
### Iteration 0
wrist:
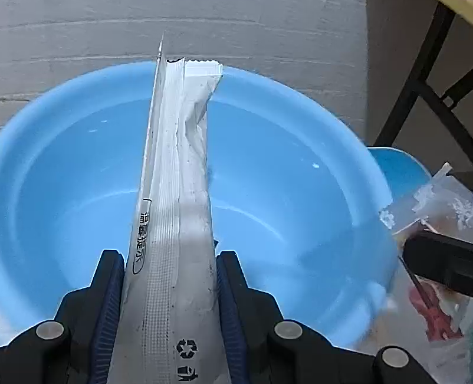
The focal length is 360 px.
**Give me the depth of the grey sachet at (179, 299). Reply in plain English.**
Around 0.104 meters.


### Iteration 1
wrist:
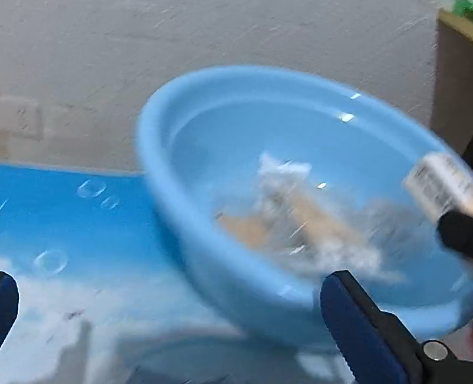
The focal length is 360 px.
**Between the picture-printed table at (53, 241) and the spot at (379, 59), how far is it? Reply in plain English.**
The distance is about 0.660 meters.

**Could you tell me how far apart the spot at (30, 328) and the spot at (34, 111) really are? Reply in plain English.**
Straight line: 0.648 meters.

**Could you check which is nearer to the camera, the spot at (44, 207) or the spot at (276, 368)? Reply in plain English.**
Closer: the spot at (276, 368)

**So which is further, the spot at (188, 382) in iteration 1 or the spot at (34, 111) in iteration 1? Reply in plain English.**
The spot at (34, 111) in iteration 1 is the more distant one.

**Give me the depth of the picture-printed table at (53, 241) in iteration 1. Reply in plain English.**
0.229 meters, roughly.

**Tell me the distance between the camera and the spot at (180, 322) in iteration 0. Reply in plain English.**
It's roughly 0.101 meters from the lens.

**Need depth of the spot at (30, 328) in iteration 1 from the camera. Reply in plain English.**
That's 0.177 meters.

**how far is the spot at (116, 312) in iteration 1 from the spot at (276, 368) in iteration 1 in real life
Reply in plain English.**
About 0.103 meters, straight-line.

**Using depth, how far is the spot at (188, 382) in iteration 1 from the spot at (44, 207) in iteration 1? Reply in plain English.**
Roughly 0.169 meters.

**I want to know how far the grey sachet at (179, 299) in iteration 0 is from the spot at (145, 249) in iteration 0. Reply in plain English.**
About 0.019 meters, straight-line.

